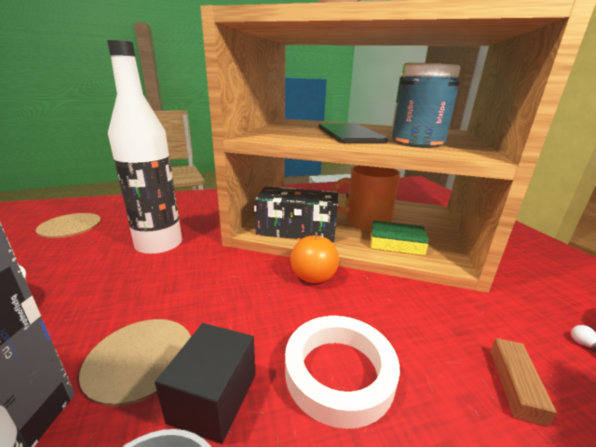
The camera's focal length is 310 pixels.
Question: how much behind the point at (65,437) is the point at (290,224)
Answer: Estimated 10.4 inches.

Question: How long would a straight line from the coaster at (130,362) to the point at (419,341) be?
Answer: It comes to 12.1 inches.

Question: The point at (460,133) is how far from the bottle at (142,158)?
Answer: About 21.5 inches apart.

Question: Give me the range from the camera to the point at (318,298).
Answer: About 16.0 inches from the camera.

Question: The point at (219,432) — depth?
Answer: Its depth is about 9.3 inches.

